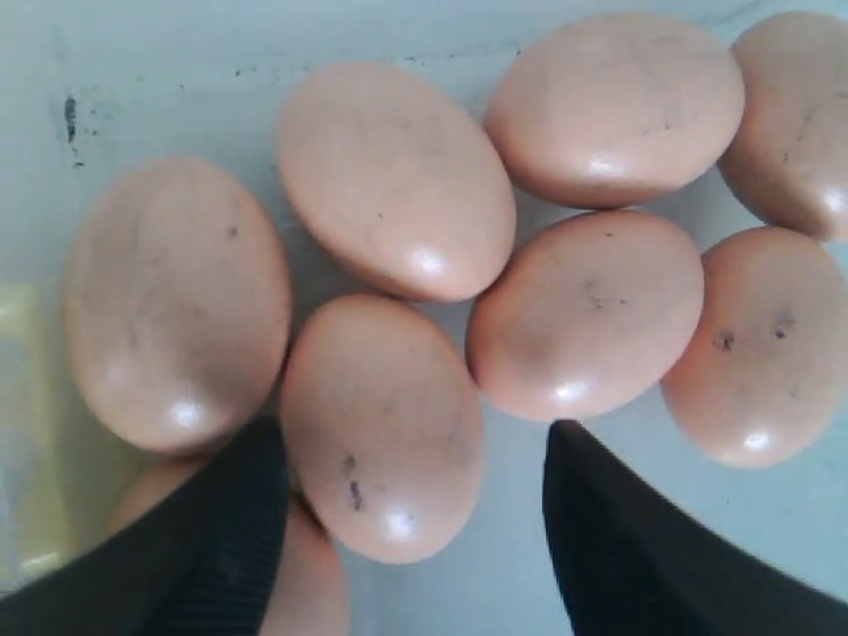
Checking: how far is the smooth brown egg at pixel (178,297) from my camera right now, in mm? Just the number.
113
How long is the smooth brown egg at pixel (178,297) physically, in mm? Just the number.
54
